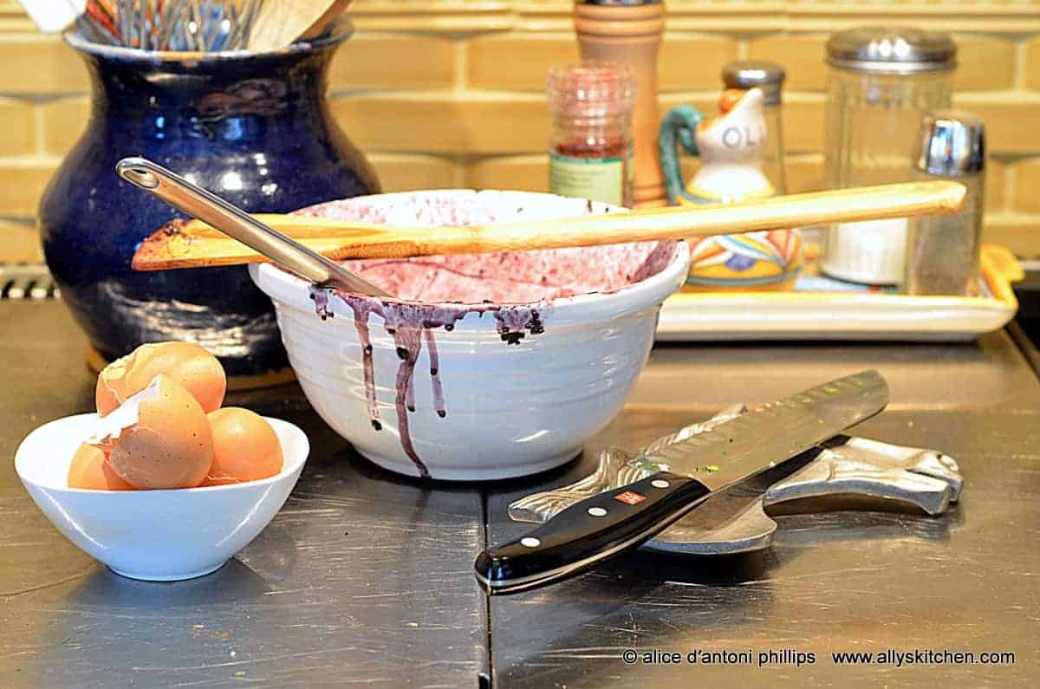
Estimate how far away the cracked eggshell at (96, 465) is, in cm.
121.3
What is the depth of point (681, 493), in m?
1.238
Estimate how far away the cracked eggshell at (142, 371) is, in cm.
123.4
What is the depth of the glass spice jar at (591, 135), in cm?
152.6
